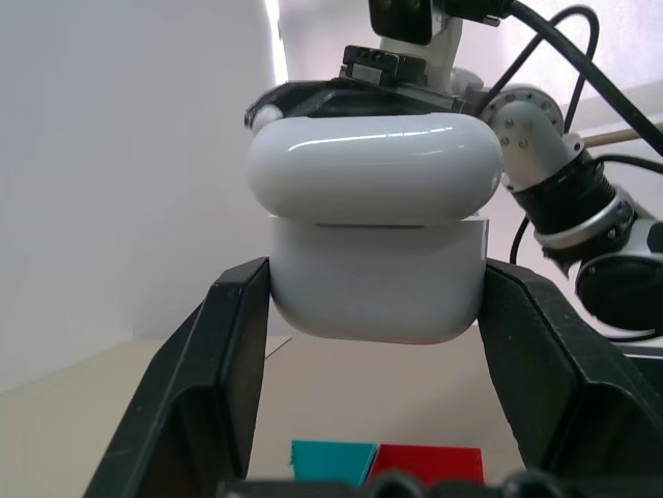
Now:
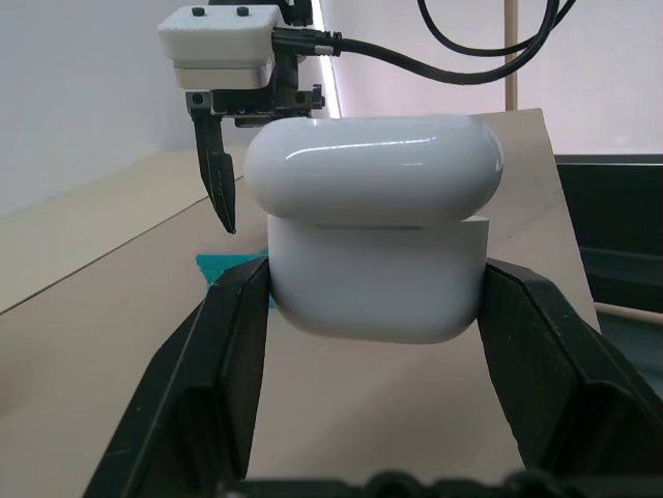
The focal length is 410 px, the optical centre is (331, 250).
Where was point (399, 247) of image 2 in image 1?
moved
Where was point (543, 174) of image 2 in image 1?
hidden
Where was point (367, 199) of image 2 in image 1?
moved
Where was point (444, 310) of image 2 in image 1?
moved
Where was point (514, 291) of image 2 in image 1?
on the gripper
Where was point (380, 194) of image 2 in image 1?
moved
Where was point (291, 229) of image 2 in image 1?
moved
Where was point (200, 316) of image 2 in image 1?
on the gripper
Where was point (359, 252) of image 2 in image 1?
moved
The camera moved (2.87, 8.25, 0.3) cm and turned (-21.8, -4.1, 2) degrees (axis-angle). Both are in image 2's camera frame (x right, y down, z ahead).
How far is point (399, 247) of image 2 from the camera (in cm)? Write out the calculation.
Match in image 1: it moved, so can't triangulate
Depth ~ 8.6 cm
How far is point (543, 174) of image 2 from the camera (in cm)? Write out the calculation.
Match in image 1: hidden, so can't triangulate
Depth ~ 33.9 cm
